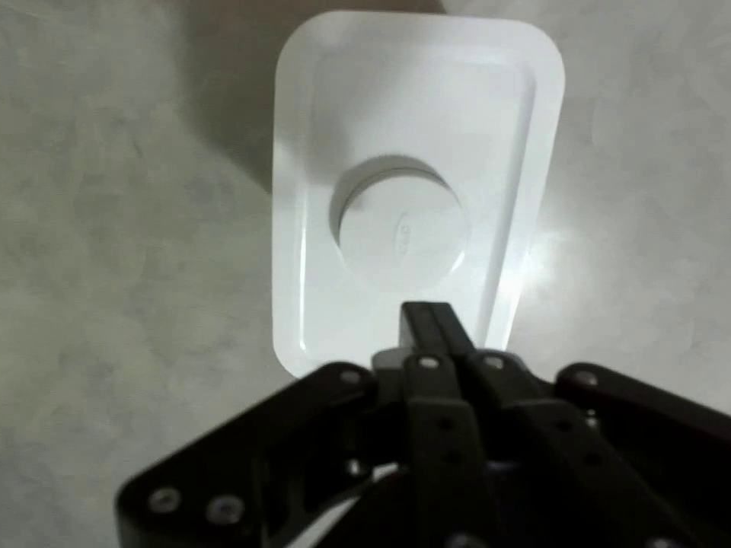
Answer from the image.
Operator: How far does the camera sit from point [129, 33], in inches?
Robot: 13.8 inches.
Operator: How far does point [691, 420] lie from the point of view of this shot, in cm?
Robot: 10.9 centimeters.
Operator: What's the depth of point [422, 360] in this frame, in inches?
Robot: 5.0 inches.
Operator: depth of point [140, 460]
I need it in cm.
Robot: 50.6 centimeters.
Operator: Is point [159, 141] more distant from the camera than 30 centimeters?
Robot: Yes.
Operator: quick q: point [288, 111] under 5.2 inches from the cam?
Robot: No.
